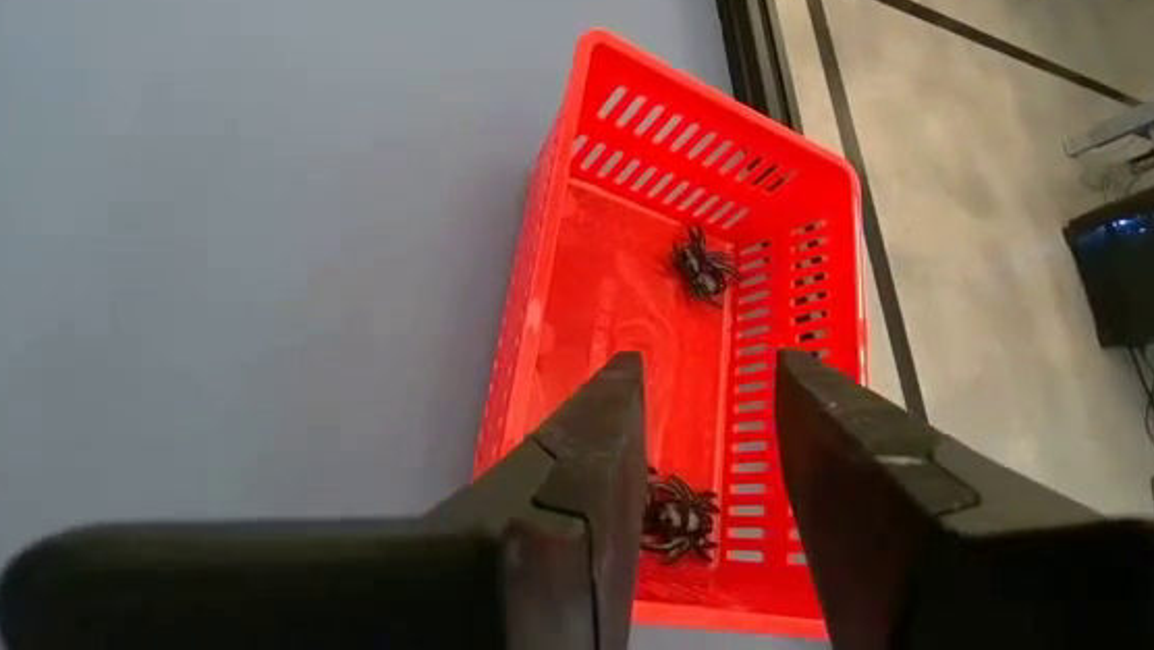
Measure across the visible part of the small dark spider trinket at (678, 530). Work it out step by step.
Real size: about 2.4 cm
Edge pixels: (676, 558), (684, 480)
Size in pixels = sqrt((684 - 676)^2 + (558 - 480)^2) = 78 px
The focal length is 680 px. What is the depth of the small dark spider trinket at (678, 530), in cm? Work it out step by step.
Depth = focal length * real size / size in pixels = 680 * 2.4 / 78 = 20.9 cm
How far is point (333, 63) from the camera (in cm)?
21.0
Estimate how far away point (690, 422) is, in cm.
23.7
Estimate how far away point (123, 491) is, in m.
0.150
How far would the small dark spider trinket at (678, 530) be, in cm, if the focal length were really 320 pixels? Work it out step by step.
Depth = focal length * real size / size in pixels = 320 * 2.4 / 78 = 9.8 cm
